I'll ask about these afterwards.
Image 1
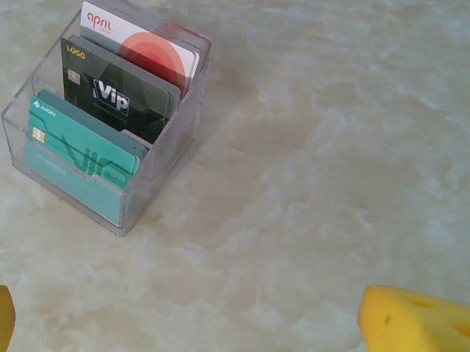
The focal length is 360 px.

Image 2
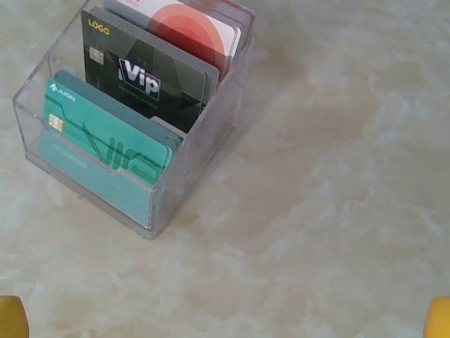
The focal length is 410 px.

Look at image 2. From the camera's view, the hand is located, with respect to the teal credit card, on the right.
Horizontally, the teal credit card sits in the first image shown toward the left.
